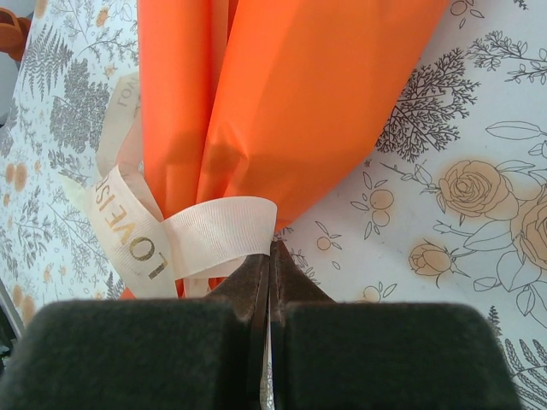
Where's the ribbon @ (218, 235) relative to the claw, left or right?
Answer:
left
